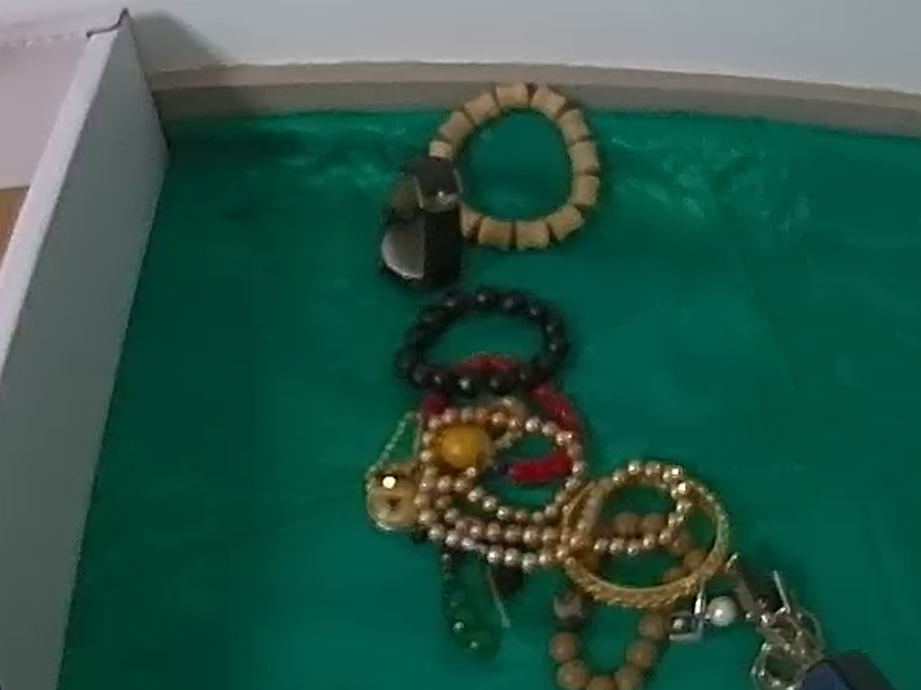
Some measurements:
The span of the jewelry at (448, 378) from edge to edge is 7 cm.
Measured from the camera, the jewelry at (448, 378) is 41 cm away.
